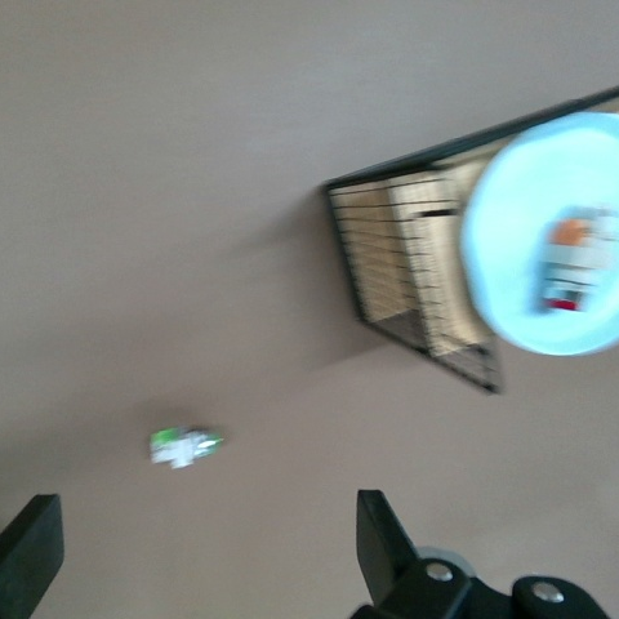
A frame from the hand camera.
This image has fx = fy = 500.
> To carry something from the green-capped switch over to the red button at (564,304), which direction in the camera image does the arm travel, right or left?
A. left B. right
B
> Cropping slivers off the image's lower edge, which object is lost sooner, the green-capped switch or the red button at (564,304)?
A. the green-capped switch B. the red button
A
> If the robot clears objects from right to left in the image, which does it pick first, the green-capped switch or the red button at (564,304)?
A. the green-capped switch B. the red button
B
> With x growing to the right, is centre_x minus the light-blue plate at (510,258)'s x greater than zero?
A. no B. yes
A
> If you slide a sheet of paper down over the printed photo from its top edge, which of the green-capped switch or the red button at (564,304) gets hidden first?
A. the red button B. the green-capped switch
A
